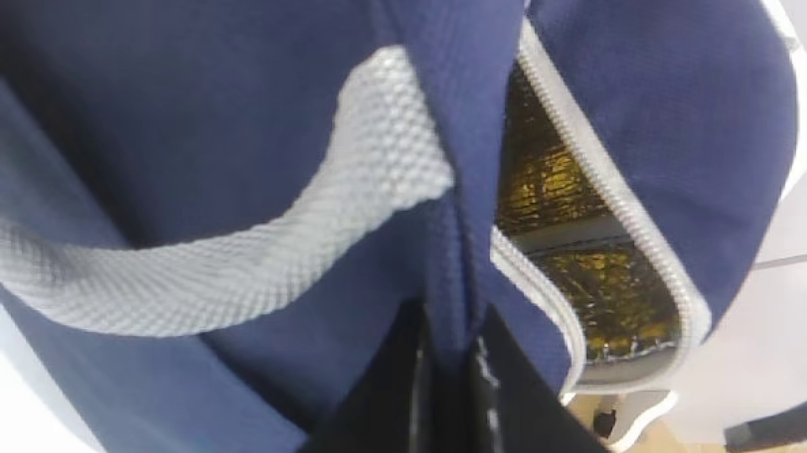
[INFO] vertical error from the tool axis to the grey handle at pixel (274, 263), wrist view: Up 1.0 in
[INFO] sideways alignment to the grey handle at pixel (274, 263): Left 1.0 in
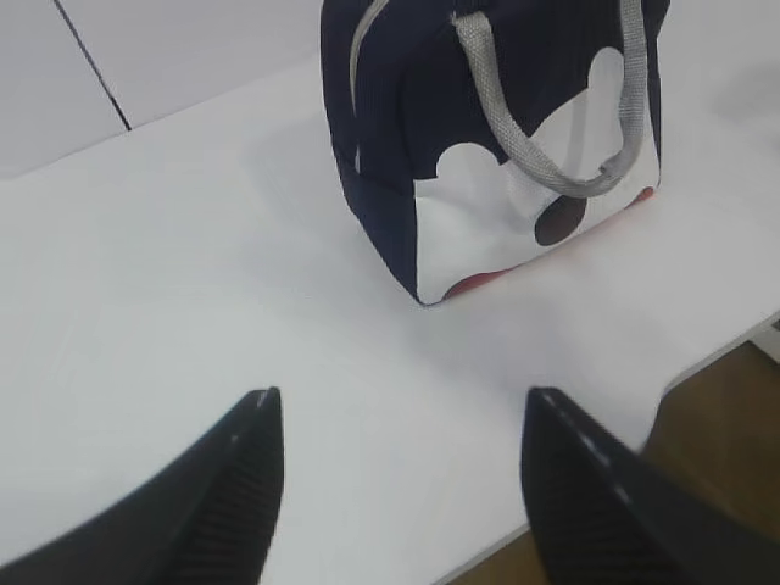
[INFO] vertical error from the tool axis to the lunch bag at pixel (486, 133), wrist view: Up 0.9 in
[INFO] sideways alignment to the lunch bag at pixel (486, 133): Right 2.0 in
